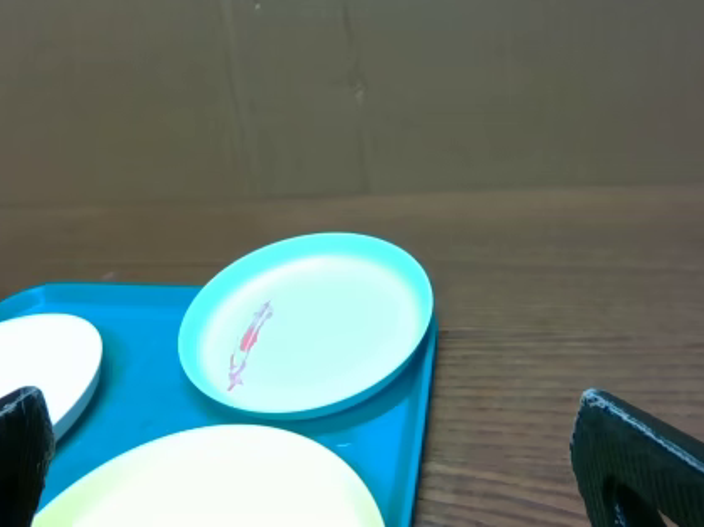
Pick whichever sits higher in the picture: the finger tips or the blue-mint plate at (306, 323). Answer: The blue-mint plate at (306, 323)
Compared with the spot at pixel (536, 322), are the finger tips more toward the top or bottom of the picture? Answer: Bottom
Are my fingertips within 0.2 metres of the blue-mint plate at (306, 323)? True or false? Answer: False
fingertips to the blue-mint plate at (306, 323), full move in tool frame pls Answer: Left by 0.004 metres, then down by 0.170 metres, then forward by 0.273 metres
